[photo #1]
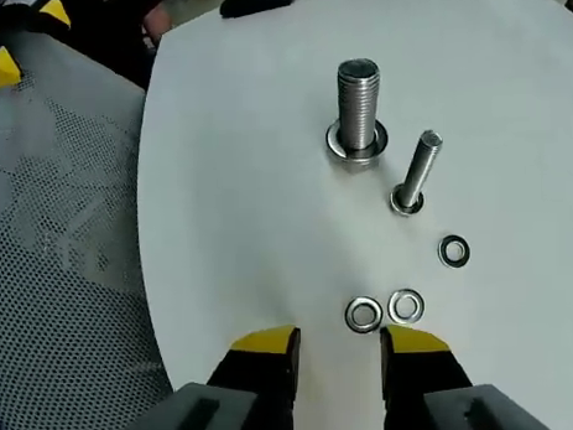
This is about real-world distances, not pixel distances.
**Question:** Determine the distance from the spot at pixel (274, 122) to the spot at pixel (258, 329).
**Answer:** About 14.2 cm.

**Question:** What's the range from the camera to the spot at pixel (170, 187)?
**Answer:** About 18.7 cm.

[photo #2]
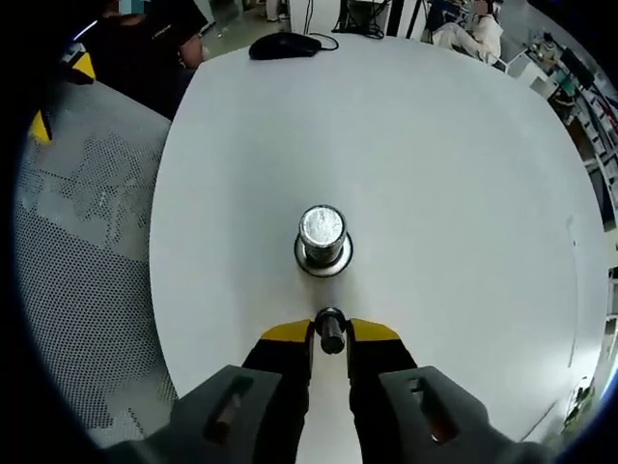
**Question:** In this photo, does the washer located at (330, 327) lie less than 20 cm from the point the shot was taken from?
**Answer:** Yes.

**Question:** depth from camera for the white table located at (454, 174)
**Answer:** About 16.3 cm.

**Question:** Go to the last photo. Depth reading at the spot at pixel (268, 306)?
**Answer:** About 13.6 cm.

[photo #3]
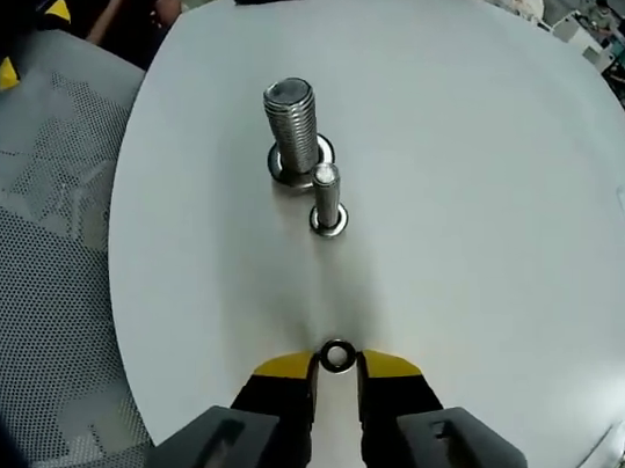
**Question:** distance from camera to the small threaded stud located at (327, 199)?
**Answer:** About 8.9 cm.

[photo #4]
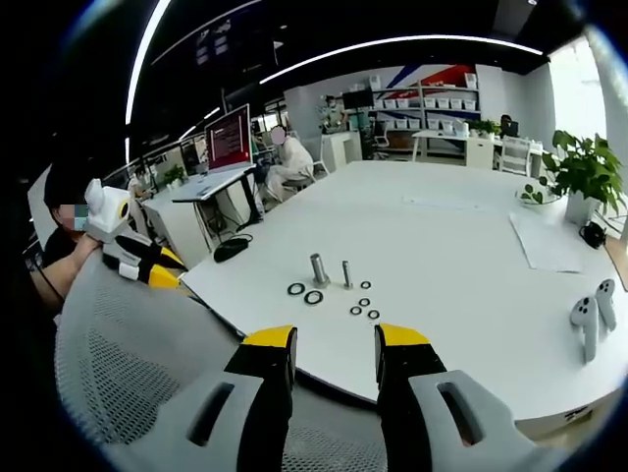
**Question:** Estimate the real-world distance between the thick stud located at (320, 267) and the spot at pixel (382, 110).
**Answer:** About 560.0 cm.

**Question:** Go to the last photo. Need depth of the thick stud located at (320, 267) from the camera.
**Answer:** About 37.2 cm.

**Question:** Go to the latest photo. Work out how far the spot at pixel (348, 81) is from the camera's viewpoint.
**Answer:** About 446.9 cm.

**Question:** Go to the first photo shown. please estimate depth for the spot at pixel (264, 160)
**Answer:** About 17.5 cm.

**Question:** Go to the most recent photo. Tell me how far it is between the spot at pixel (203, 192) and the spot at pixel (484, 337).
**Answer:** About 83.0 cm.

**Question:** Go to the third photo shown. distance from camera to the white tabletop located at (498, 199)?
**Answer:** About 13.4 cm.

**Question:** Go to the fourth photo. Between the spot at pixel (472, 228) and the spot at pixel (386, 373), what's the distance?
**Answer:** About 53.9 cm.

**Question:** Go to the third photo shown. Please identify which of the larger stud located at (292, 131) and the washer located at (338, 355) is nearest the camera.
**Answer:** The larger stud.

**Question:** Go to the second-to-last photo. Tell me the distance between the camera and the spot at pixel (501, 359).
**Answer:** About 10.9 cm.

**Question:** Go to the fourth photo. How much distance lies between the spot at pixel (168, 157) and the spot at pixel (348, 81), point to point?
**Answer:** About 491.1 cm.

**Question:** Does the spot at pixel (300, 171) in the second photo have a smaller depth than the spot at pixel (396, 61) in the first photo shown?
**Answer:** Yes.

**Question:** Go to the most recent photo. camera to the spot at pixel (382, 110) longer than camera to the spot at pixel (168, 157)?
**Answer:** Yes.

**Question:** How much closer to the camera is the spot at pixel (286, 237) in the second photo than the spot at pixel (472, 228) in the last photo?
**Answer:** 30.6 cm.

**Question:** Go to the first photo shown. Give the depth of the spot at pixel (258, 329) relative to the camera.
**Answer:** About 13.4 cm.

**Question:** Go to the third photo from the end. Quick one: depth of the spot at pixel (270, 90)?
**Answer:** About 19.7 cm.

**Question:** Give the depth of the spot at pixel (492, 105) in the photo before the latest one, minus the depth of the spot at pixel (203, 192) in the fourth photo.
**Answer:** -46.2 cm.

